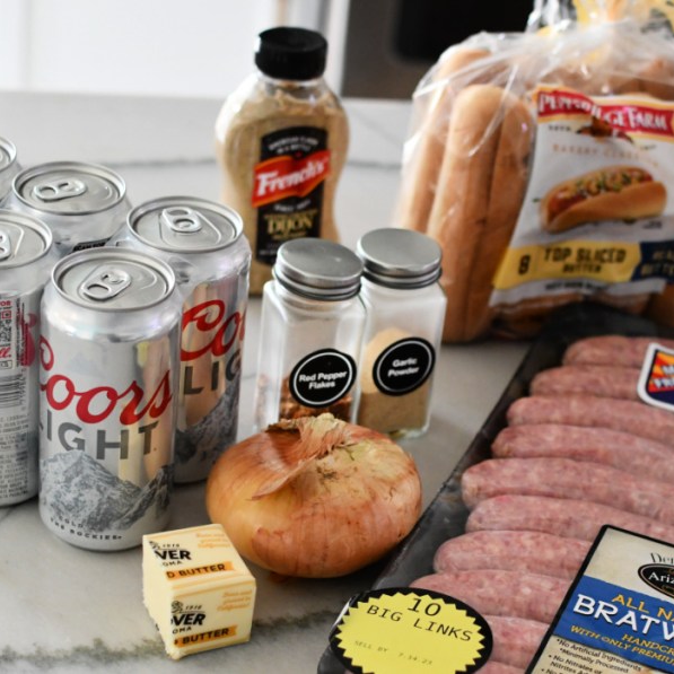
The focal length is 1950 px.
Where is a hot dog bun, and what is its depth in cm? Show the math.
Position in the image: (479, 200)
Endpoints: (455, 341), (495, 87)
Size in pixels = √((495 - 455)² + (341 - 87)²) = 257 px
Real size ≈ 13.1 cm
Depth = focal length × real size / size in pixels = 1950 × 13.1 / 257 = 99.4 cm
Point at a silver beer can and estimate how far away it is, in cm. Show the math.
Position in the image: (108, 396)
Endpoints: (102, 549), (113, 248)
Size in pixels = √((113 - 102)² + (549 - 248)²) = 301 px
Real size ≈ 12.3 cm
Depth = focal length × real size / size in pixels = 1950 × 12.3 / 301 = 79.7 cm
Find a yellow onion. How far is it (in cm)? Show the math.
Position in the image: (315, 497)
Endpoints: (207, 497), (419, 495)
Size in pixels = √((419 - 207)² + (497 - 495)²) = 212 px
Real size ≈ 9.0 cm
Depth = focal length × real size / size in pixels = 1950 × 9.0 / 212 = 82.8 cm
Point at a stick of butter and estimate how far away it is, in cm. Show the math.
Position in the image: (197, 589)
Endpoints: (175, 531), (217, 647)
Size in pixels = √((217 - 175)² + (647 - 531)²) = 123 px
Real size ≈ 5.0 cm
Depth = focal length × real size / size in pixels = 1950 × 5.0 / 123 = 79.3 cm
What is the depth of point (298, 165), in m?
0.993
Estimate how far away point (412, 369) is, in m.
0.914
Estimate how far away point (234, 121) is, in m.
0.982
